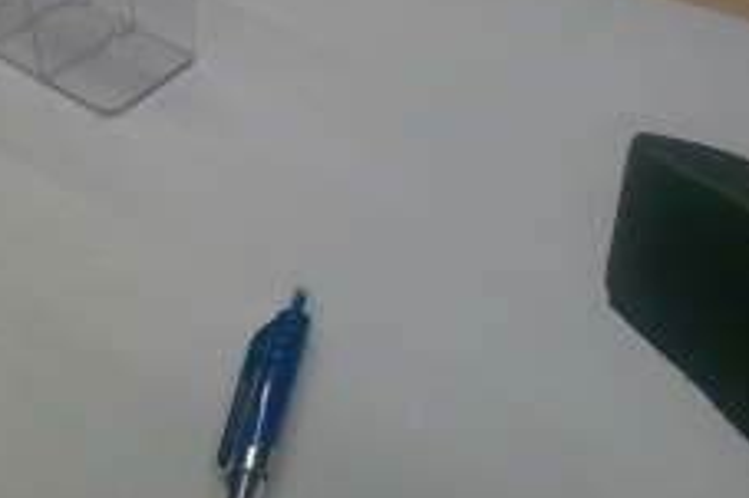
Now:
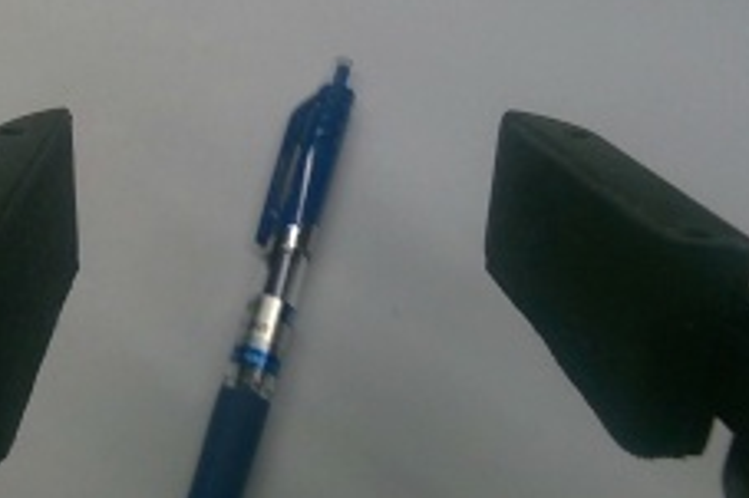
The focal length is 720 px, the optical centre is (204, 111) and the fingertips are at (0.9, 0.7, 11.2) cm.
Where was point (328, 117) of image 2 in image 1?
[286, 341]
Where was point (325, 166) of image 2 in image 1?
[282, 389]
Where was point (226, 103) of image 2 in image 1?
[191, 326]
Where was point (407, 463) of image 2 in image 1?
out of view
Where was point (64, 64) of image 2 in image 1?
[40, 285]
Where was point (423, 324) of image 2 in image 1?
out of view
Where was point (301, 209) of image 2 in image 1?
[259, 430]
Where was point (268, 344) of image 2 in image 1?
out of view
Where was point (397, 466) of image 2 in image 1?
out of view
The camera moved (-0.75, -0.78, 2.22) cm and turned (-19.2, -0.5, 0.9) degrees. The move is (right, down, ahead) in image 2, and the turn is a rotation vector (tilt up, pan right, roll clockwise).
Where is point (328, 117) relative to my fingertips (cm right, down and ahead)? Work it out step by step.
In image 1: (286, 341)
Lens distortion: small
Without the rotation = (286, 341) rotated by (19.2, 0.5, -0.9) degrees = (290, 91)
Parallax in x = 290 - 328 = -38 px
Pixels from centre = 290 - 204 = 86 px
Depth = (focal length * move right - pixels from centre * move ahead) / parallax = (720 * (-0.75) - 86 * 2.22) / (-38) = (-540 - 190.92) / (-38) = -730.92 / (-38) = 19.2 cm
Right of the camera = (x - centre x) * depth / focal length = (328 - 204) * 19.2 / 720 = 3.3 cm
Down from the camera = (y - centre y) * depth / focal length = (117 - 111) * 19.2 / 720 = 0.2 cm
From the fingertips = (right, down, depth) - fingertips = (3.3, 0.2, 19.2) - (0.9, 0.7, 11.2) = (2.4, -0.5, 8.0) cm
Between the fingers? no
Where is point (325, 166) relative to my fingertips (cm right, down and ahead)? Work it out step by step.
In image 1: (282, 389)
Lens distortion: small
Without the rotation = (282, 389) rotated by (19.2, 0.5, -0.9) degrees = (285, 134)
Parallax in x = 285 - 325 = -40 px
Pixels from centre = 285 - 204 = 81 px
Depth = (focal length * move right - pixels from centre * move ahead) / parallax = (720 * (-0.75) - 81 * 2.22) / (-40) = (-540 - 179.82) / (-40) = -719.82 / (-40) = 18.0 cm
Right of the camera = (x - centre x) * depth / focal length = (325 - 204) * 18.0 / 720 = 3.0 cm
Down from the camera = (y - centre y) * depth / focal length = (166 - 111) * 18.0 / 720 = 1.4 cm
From the fingertips = (right, down, depth) - fingertips = (3.0, 1.4, 18.0) - (0.9, 0.7, 11.2) = (2.1, 0.7, 6.8) cm
Between the fingers? no
